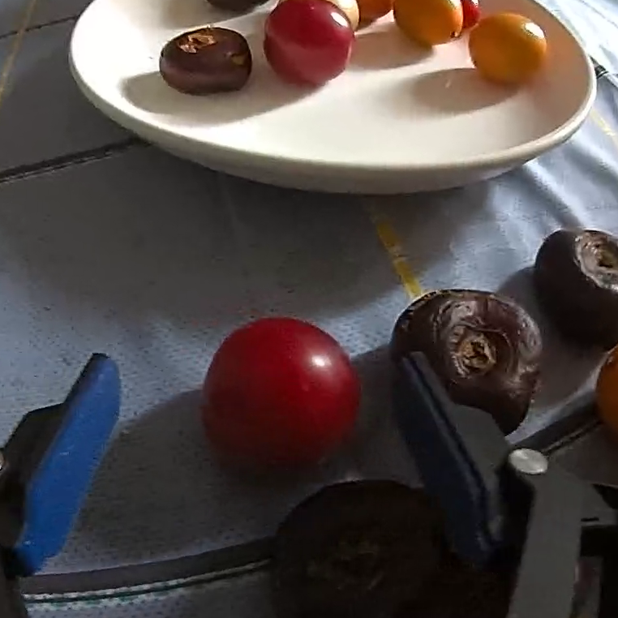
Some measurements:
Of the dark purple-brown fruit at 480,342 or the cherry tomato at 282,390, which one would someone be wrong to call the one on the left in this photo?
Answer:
The dark purple-brown fruit
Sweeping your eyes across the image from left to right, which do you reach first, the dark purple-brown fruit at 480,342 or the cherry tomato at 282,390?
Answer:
The cherry tomato
